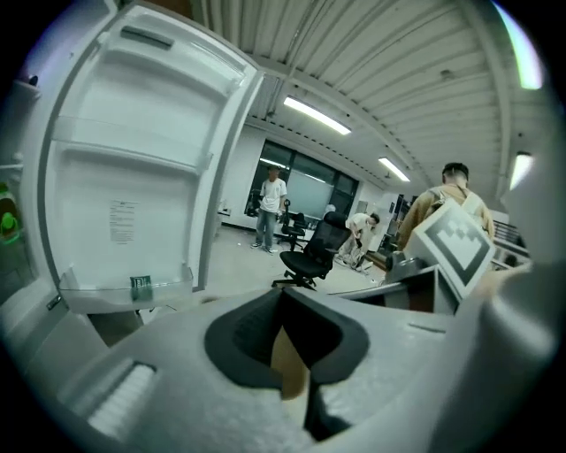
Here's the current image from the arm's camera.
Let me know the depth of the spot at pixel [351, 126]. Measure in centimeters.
210.4 centimeters

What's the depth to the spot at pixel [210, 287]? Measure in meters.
1.282 meters

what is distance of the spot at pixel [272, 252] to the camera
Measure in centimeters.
268.8 centimeters

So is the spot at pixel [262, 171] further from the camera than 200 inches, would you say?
no

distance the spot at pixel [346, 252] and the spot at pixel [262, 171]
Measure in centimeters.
307.4 centimeters

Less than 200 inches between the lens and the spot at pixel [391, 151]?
yes

